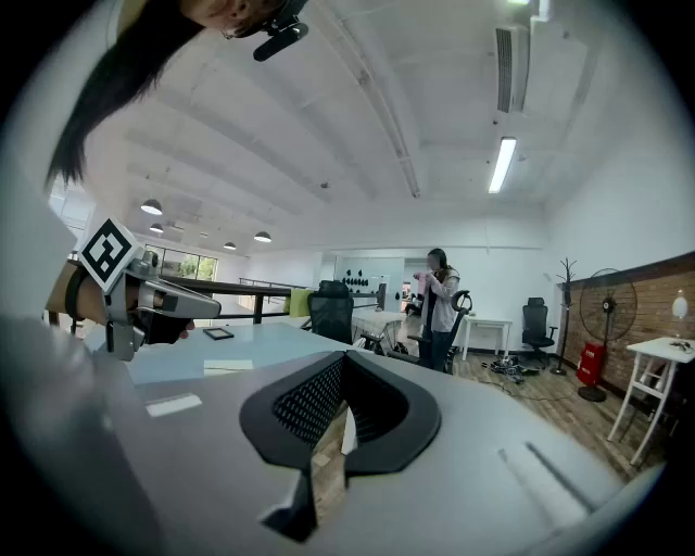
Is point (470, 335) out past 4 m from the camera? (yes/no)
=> no
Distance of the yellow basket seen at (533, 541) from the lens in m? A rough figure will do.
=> not in this picture
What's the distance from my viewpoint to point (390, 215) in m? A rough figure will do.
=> 3.8 m
